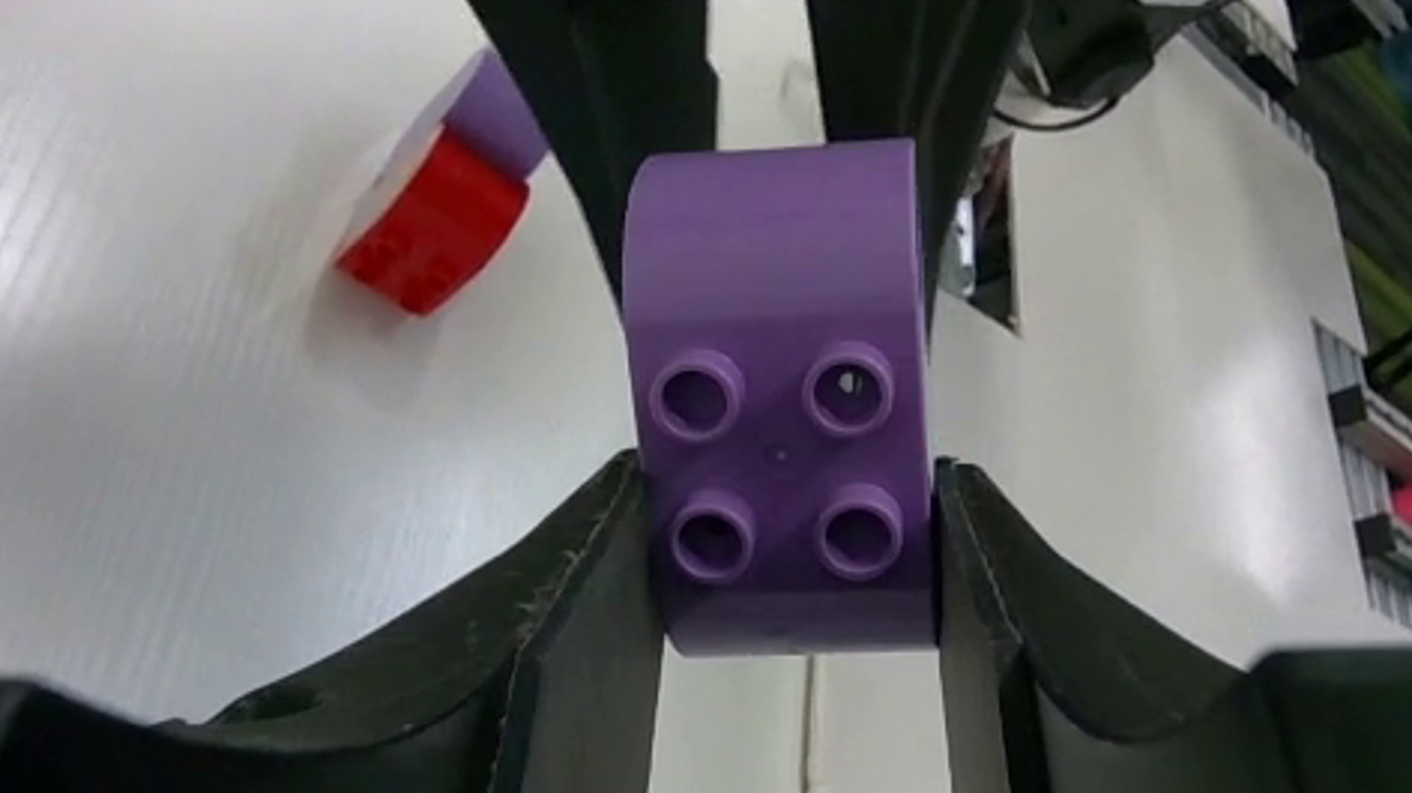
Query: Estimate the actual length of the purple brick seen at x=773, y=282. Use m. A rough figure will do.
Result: approximately 0.06 meters
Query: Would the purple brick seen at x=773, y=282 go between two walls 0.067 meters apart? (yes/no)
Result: yes
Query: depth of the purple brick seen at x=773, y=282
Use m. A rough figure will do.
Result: approximately 0.13 meters
